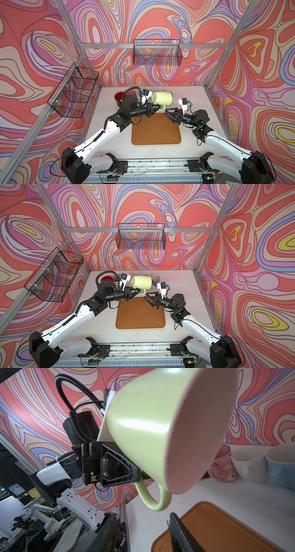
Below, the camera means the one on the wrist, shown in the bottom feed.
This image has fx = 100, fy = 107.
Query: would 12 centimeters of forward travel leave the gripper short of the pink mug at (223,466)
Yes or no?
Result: yes
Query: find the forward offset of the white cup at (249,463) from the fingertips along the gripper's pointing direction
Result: around 21.2 centimeters
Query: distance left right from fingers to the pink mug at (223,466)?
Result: right 29.8 centimeters
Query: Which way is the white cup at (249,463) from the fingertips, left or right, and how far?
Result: right 31.8 centimeters
